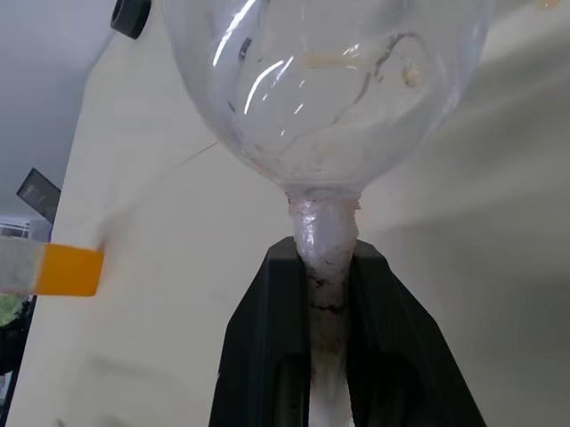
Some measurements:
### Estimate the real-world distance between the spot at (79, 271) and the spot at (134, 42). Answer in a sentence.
A string stretched from the spot at (79, 271) to the spot at (134, 42) would measure 368 mm.

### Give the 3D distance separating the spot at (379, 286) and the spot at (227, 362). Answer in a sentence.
Between the spot at (379, 286) and the spot at (227, 362), the distance is 32 mm.

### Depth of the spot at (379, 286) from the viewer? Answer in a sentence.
The distance from the camera to the spot at (379, 286) is 69 mm.

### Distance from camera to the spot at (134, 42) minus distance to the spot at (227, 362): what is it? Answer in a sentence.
Relative to the spot at (227, 362), the spot at (134, 42) is further back by 482 mm.

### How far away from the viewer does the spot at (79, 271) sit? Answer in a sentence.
As far as I can tell, the spot at (79, 271) is 391 mm from the camera.

